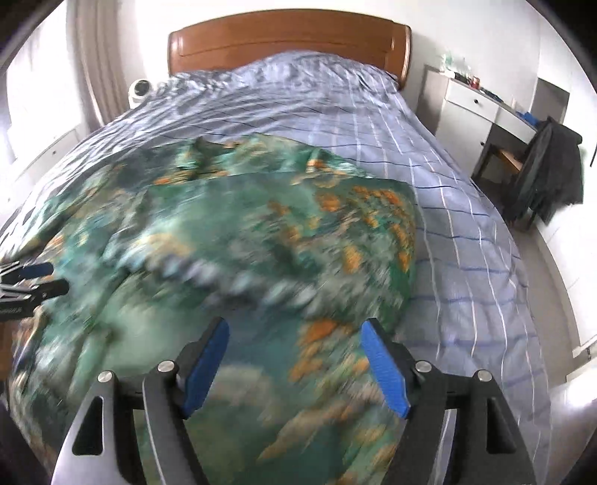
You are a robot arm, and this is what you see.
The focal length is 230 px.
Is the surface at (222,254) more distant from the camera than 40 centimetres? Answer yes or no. no
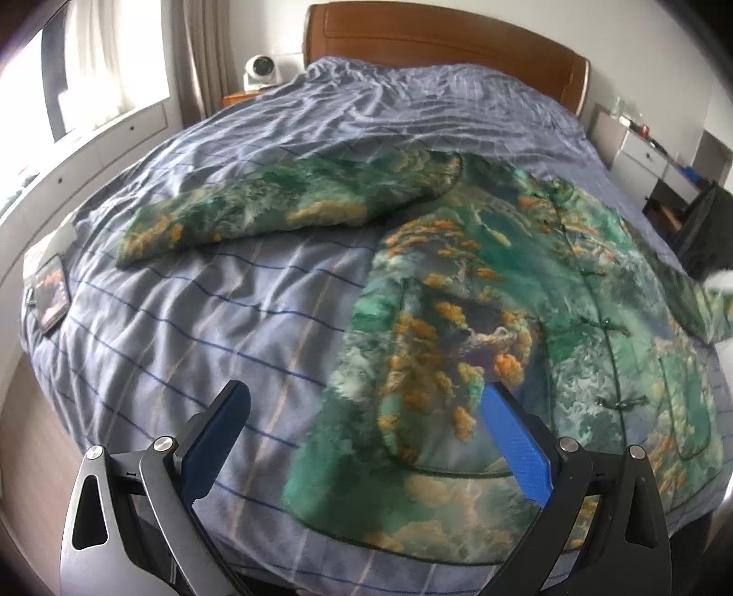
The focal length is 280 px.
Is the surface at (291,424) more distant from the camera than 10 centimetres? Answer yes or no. yes
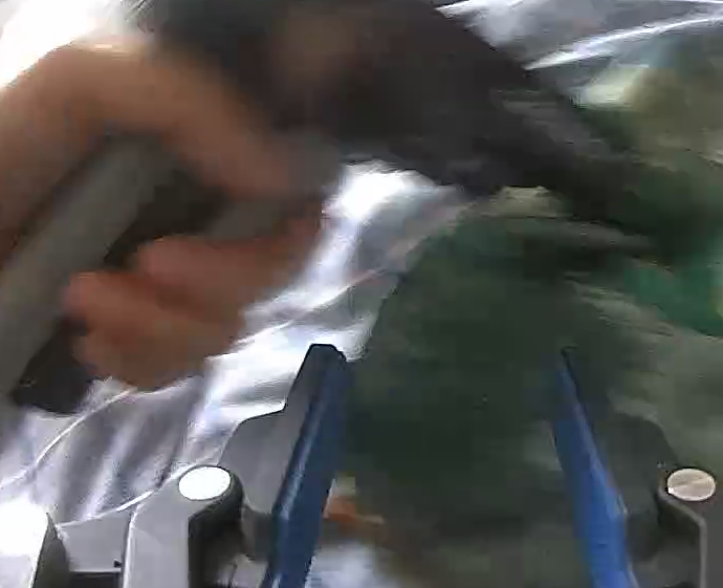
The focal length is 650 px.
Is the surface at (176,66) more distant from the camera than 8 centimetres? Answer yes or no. yes
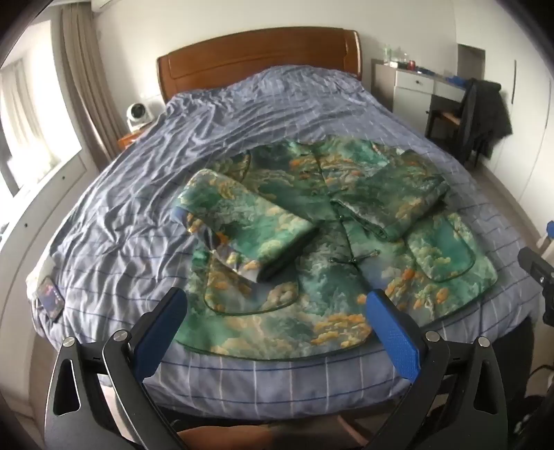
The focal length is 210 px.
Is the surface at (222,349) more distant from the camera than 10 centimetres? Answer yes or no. yes
